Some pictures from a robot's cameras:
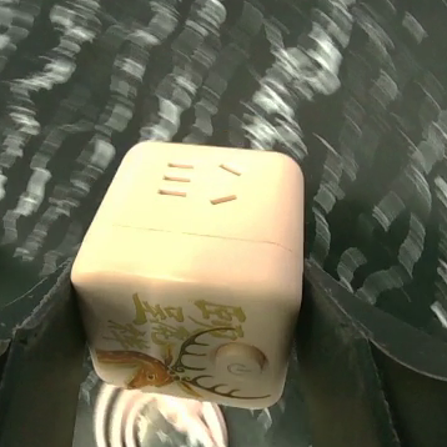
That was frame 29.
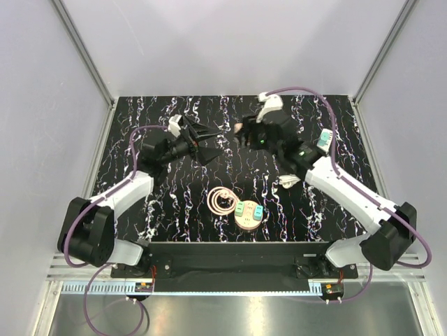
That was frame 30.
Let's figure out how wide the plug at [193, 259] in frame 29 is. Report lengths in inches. 2.1 inches
